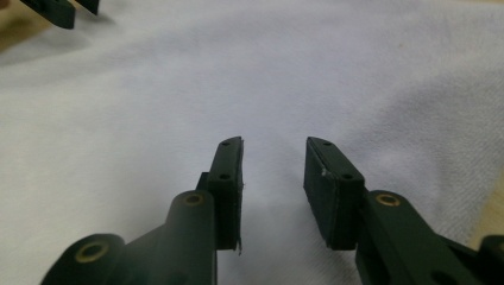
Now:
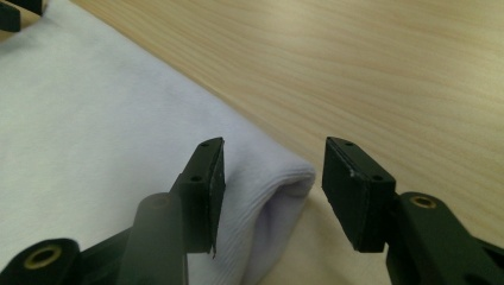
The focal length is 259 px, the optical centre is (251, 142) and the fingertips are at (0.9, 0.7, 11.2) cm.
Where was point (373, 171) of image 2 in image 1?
out of view
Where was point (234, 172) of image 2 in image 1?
[393, 118]
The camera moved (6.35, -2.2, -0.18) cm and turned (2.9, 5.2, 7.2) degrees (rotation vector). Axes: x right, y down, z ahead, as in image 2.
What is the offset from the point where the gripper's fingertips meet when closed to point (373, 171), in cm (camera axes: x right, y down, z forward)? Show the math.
Match in image 1: out of view, so can't triangulate
Depth by eye ~ 7.5 cm
Right of the camera = (x - centre x) * depth / focal length = (373 - 251) * 7.5 / 259 = 3.5 cm
Down from the camera = (y - centre y) * depth / focal length = (171 - 142) * 7.5 / 259 = 0.8 cm
From the fingertips = (right, down, depth) - fingertips = (3.5, 0.8, 7.5) - (0.9, 0.7, 11.2) = (2.6, 0.1, -3.7) cm
Between the fingers? maybe
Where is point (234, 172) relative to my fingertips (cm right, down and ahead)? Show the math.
Match in image 1: (393, 118)
Lens distortion: small
Without the rotation = (393, 118) rotated by (-2.9, -5.2, -7.2) degrees = (360, 117)
Disparity in x = 360 - 234 = 126 px
Pixels from centre = 360 - 251 = 109 px
Depth = (focal length * move right - pixels from centre * move ahead) / disparity = (259 * 6.35 - 109 * (-0.18)) / 126 = (1644.65 - (-19.62)) / 126 = 1664.27 / 126 = 13.2 cm
Right of the camera = (x - centre x) * depth / focal length = (234 - 251) * 13.2 / 259 = -0.9 cm
Down from the camera = (y - centre y) * depth / focal length = (172 - 142) * 13.2 / 259 = 1.5 cm
From the fingertips = (right, down, depth) - fingertips = (-0.9, 1.5, 13.2) - (0.9, 0.7, 11.2) = (-1.8, 0.8, 2.0) cm
Between the fingers? no
